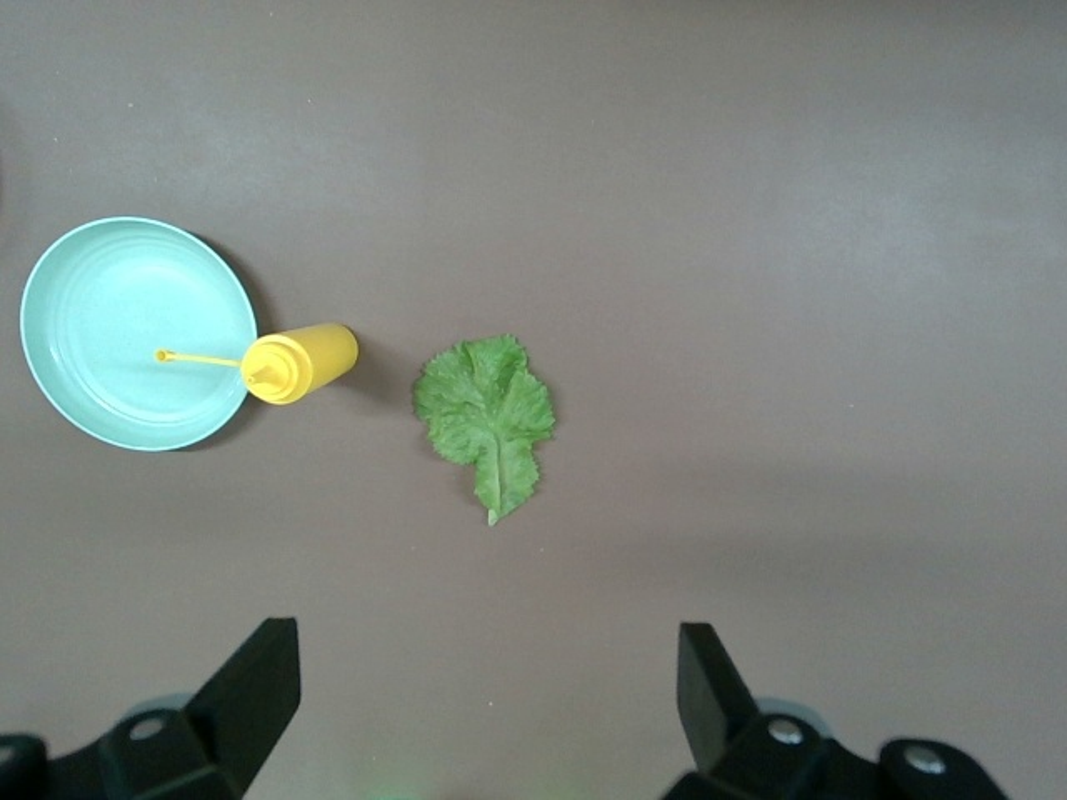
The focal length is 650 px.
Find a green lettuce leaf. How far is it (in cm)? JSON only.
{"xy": [484, 407], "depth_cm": 57.3}
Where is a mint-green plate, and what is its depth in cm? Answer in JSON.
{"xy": [127, 287], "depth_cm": 55.5}
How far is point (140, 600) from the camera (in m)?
0.614
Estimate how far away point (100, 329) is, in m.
0.561
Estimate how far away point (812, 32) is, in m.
0.531
